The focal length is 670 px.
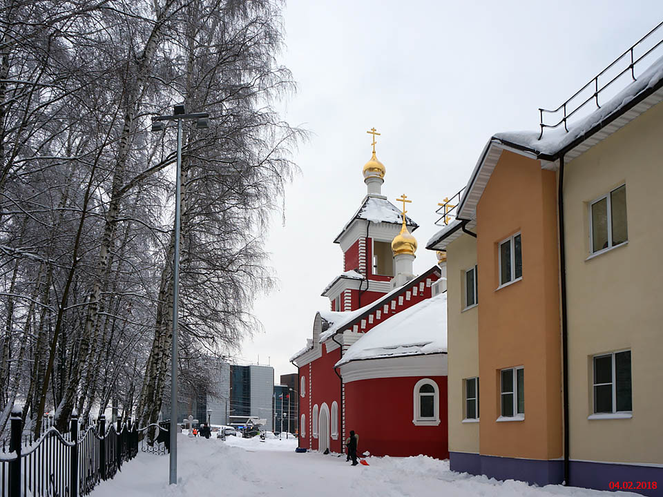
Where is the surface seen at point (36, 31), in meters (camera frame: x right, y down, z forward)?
(-3.29, -2.42, 7.46)

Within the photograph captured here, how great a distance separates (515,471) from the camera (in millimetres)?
13562

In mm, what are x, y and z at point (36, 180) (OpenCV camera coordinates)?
(-4494, -1036, 10172)

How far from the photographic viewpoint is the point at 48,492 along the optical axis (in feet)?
24.9

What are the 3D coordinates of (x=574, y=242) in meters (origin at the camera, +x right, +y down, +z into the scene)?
(4.60, -0.11, 12.62)

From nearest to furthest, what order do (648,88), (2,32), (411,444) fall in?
(2,32), (648,88), (411,444)

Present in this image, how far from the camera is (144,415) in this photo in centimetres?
1995

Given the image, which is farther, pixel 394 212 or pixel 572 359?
pixel 394 212

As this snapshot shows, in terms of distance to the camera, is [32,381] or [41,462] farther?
[32,381]

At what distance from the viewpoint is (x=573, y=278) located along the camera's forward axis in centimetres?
1259

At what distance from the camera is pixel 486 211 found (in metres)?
15.9

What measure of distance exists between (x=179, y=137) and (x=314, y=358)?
925 inches

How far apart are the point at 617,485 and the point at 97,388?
18.8m

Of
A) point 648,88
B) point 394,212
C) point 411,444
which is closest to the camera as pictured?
point 648,88

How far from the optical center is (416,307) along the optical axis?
97.0 feet

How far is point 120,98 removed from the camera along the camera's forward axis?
10125mm

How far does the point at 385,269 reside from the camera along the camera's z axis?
40719mm

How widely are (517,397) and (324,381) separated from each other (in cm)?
2020

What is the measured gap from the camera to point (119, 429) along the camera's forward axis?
47.9 feet

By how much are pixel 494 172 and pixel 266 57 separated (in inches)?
261

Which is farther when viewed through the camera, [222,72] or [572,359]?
[222,72]

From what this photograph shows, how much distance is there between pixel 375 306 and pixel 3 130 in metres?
24.3

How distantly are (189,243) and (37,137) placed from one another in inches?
266
